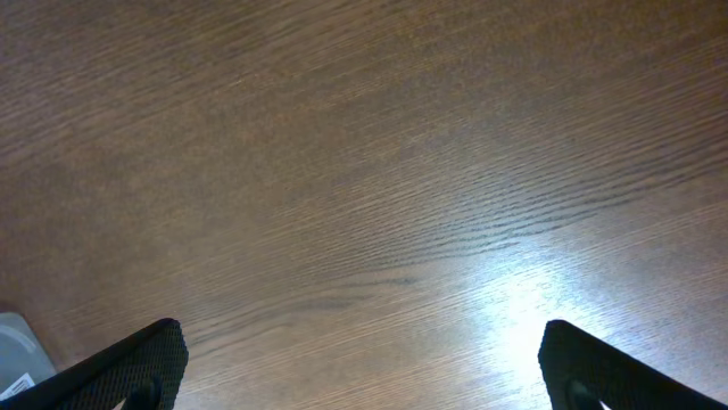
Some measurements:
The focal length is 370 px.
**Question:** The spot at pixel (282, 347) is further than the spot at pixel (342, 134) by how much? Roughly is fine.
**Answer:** about 4 centimetres

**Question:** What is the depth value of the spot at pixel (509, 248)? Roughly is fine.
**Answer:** about 26 centimetres

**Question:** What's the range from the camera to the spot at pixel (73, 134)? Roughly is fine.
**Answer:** about 24 centimetres

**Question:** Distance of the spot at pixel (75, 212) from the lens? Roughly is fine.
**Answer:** about 25 centimetres

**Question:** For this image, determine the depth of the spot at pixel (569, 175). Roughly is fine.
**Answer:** about 25 centimetres

